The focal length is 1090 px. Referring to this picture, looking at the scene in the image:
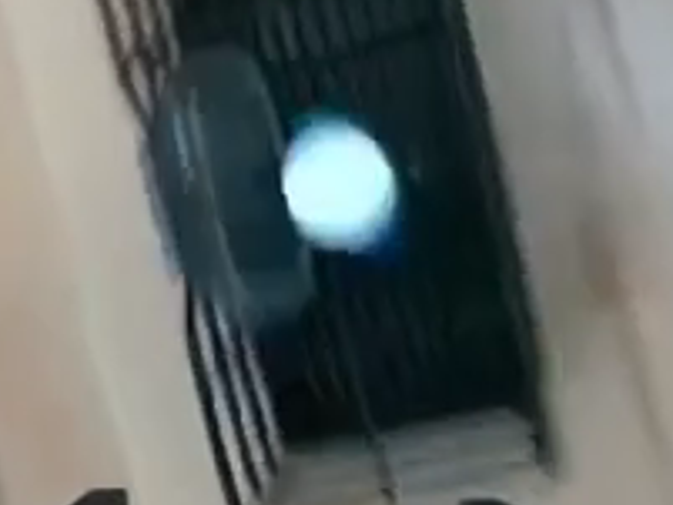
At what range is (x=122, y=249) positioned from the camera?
354 millimetres

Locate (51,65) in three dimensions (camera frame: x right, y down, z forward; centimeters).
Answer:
(-9.4, -6.1, 35.2)

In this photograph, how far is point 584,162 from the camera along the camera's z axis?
13.22 inches

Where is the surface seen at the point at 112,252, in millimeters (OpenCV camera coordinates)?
(-75, 0, 354)

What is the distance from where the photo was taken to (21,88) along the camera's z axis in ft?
1.158

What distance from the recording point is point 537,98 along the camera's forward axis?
33.6 centimetres

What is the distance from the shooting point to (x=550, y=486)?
343 mm

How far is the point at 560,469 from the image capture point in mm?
342

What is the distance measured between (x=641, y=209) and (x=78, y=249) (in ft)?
0.576

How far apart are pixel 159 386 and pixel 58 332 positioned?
0.039 m

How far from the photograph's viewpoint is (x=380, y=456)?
1.139 feet

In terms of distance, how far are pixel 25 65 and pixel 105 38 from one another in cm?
2.9

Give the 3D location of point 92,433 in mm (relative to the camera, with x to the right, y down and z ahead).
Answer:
(-84, 61, 359)

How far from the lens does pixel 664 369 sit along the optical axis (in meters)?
0.337

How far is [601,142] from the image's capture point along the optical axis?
13.18 inches

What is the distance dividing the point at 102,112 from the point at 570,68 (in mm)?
145

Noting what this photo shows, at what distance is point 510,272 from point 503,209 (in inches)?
0.74
